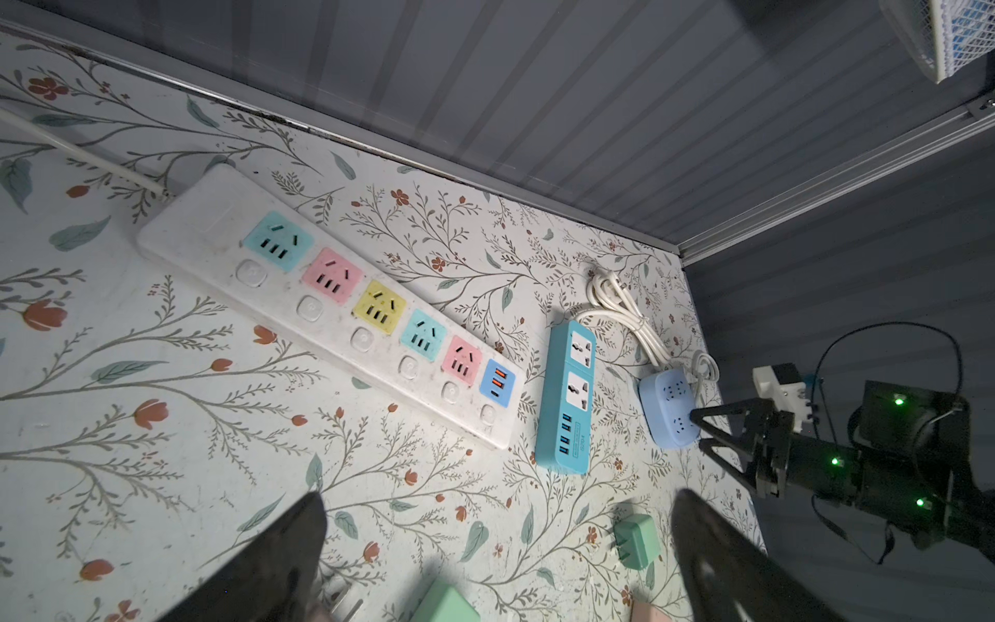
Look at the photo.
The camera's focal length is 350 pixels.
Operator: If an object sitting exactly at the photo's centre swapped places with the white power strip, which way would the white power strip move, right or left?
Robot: right
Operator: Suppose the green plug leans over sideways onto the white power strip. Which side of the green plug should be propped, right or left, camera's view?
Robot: left
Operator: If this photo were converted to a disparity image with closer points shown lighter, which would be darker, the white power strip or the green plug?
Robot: the green plug
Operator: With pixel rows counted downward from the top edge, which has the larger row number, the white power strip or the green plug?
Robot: the green plug
